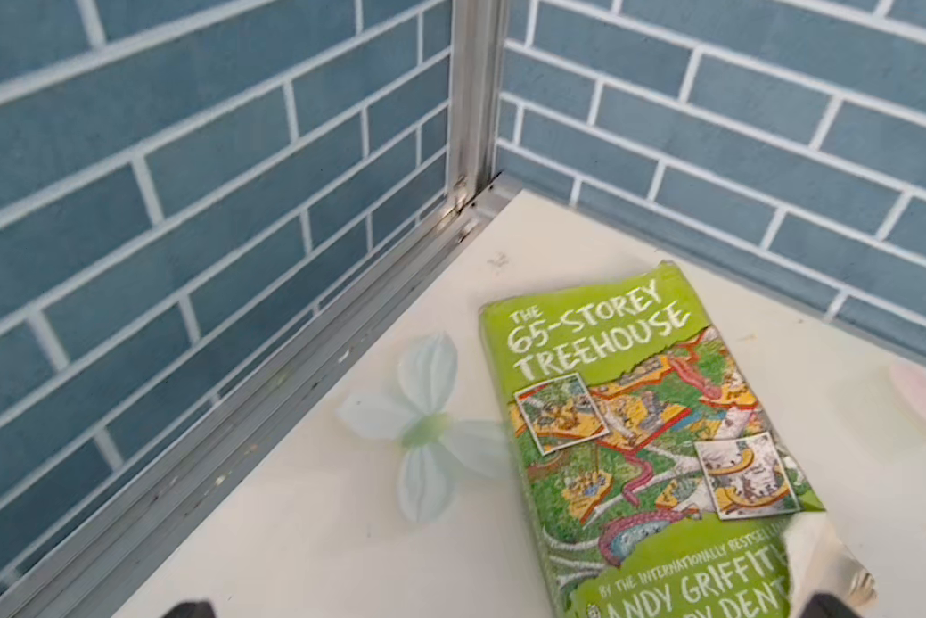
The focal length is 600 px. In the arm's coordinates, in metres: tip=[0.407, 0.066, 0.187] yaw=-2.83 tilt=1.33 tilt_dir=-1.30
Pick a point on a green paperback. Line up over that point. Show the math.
Green paperback: at (648, 465)
Going straight down, the gripper lands: below the image
Gap right in the image ≈ 0.090 m
Gap up in the image ≈ 0.121 m
Image right, in the arm's axes = (cos(yaw), sin(yaw)) = (cos(-2.83), sin(-2.83)) = (-0.952, -0.307)
Image up, in the arm's axes = (-sin(yaw), cos(yaw)) = (0.307, -0.952)
Move = gap right * image right + gap up * image up = 0.090 * (-0.952, -0.307) + 0.121 * (0.307, -0.952) = (-0.049, -0.143) m
Goal = tip + move = (0.407, 0.066) + (-0.049, -0.143) = (0.358, -0.077) m
Length of the move = sqrt((-0.049)^2 + (-0.143)^2) = 0.151 m
Lined up already (within 0.02 m)? 0.151 >= 0.02, so no
